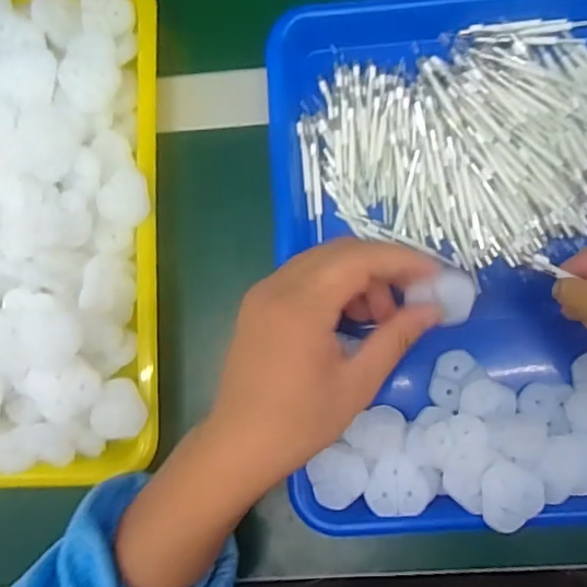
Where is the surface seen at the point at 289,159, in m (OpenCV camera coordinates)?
(-0.002, -0.086, 0.394)

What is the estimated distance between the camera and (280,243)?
0.386 meters

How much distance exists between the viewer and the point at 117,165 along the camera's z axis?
0.405 meters

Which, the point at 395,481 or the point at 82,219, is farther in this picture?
the point at 82,219

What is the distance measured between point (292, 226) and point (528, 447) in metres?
0.196

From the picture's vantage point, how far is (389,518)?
1.168 ft

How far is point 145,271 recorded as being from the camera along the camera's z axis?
397mm

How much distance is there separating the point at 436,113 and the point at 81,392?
278 millimetres

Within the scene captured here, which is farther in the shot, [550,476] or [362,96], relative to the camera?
[362,96]

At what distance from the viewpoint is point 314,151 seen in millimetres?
401

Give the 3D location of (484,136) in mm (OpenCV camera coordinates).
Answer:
(120, -99, 371)

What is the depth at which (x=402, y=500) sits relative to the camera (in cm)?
35.2

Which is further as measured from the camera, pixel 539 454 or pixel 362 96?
pixel 362 96

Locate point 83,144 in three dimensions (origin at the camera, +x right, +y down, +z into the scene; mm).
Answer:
(-134, -96, 410)

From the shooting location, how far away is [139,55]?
1.354 ft

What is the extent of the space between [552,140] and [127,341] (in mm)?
296

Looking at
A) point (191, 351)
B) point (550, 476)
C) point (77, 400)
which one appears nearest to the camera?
point (550, 476)

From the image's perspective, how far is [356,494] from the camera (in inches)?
14.10

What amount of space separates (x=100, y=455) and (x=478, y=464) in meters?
0.231

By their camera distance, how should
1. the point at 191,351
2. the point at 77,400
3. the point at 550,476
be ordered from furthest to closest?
1. the point at 191,351
2. the point at 77,400
3. the point at 550,476

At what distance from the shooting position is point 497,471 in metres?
0.338

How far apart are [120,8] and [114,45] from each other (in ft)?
0.114

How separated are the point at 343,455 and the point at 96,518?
13.6cm
